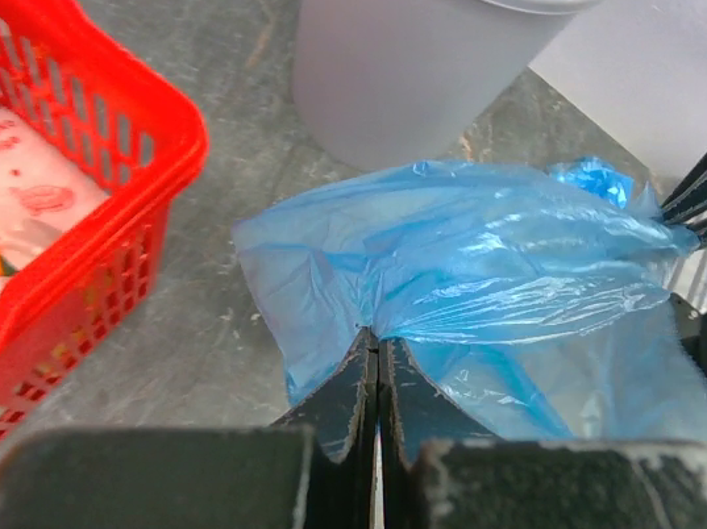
Estimate how far pixel (627, 224) lies from pixel (332, 37) in the physical scene. Tell me briefly. Answer: Approximately 320 millimetres.
How much farther away does pixel (332, 37) sit than pixel (582, 230)? Tell me briefly. Answer: By about 245 millimetres.
I'd like to know which is nearer the camera: pixel (627, 224) or pixel (640, 70). Tell me briefly. Answer: Looks like pixel (627, 224).
Can you tell how far pixel (90, 336) is from the camera? Tell me briefly. Answer: It's 378 millimetres away.
Depth to pixel (41, 467), please. Tell me briefly. Answer: 33 millimetres, roughly.
